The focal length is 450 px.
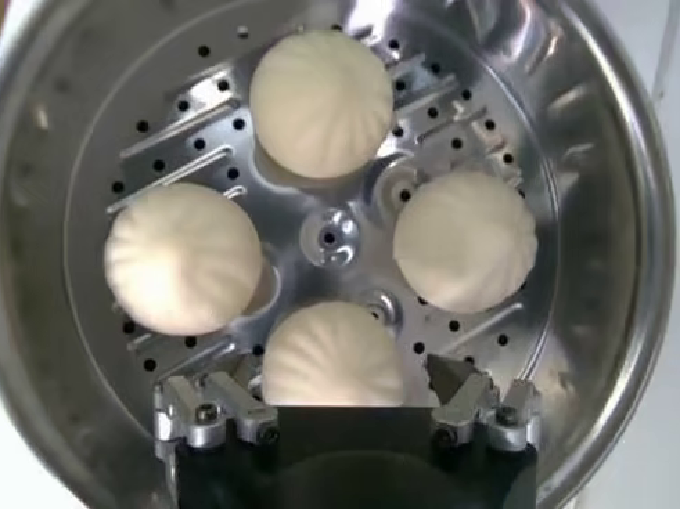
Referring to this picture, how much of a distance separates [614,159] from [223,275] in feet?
0.62

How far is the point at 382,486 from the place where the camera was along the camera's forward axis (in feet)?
0.41

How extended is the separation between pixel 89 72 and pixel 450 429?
21.9 cm

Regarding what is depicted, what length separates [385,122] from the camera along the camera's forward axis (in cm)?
23.3

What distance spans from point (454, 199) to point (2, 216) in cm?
20.0

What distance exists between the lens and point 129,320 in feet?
0.78

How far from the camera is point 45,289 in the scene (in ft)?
0.67

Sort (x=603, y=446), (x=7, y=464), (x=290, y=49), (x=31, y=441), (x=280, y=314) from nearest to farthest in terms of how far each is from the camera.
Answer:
(x=31, y=441) → (x=603, y=446) → (x=290, y=49) → (x=280, y=314) → (x=7, y=464)

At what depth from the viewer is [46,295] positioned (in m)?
0.20

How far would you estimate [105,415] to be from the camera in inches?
8.37

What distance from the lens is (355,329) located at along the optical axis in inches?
9.27

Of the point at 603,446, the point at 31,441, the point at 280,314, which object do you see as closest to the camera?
the point at 31,441

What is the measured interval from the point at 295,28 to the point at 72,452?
237 mm

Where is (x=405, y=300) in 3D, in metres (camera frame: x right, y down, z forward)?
(0.036, 0.026, 0.258)

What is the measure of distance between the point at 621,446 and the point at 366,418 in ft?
1.31

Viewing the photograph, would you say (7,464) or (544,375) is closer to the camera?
(544,375)

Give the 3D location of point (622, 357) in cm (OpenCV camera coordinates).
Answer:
(12.6, 4.6, 20.6)

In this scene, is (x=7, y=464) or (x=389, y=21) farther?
(x=7, y=464)

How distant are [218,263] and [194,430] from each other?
0.08 metres

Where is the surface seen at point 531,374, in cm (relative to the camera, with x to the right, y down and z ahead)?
(10.8, 6.8, 26.1)

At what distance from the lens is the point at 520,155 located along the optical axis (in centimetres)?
27.0

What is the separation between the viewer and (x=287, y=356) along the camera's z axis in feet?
0.79
